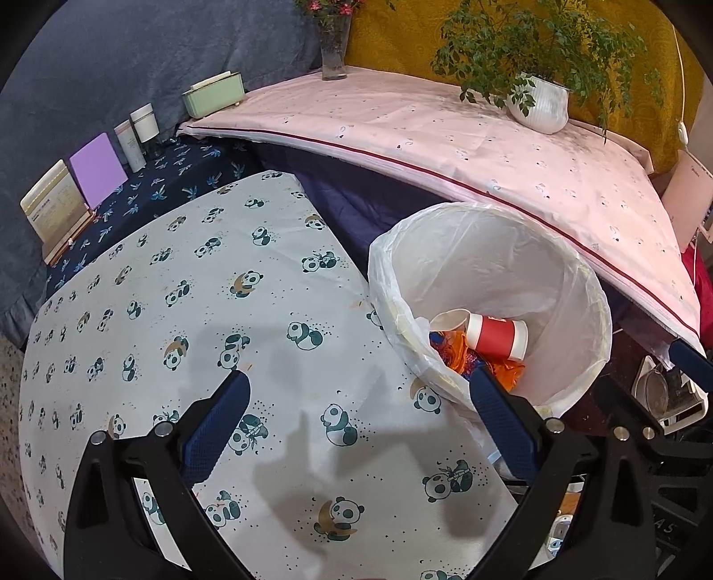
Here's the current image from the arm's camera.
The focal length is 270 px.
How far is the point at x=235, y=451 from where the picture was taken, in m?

0.165m

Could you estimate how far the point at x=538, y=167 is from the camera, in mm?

341mm

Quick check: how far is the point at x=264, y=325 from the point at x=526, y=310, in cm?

33.3cm

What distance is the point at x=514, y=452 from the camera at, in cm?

6.5cm

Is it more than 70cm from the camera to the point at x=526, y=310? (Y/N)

N

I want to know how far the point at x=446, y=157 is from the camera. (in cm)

32.1cm

